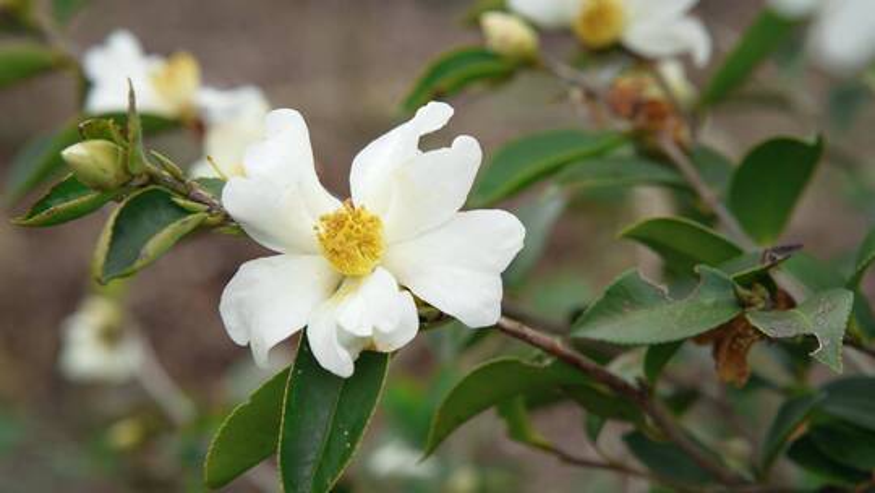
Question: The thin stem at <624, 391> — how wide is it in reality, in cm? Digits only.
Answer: 0.3

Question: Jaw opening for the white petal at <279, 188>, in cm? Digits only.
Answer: 2.4

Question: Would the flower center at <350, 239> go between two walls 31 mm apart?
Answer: Yes.

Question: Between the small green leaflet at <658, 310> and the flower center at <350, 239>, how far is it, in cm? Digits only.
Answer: 7.0

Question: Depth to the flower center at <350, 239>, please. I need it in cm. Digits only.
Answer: 41.1

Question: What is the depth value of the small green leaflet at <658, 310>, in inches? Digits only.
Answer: 16.6

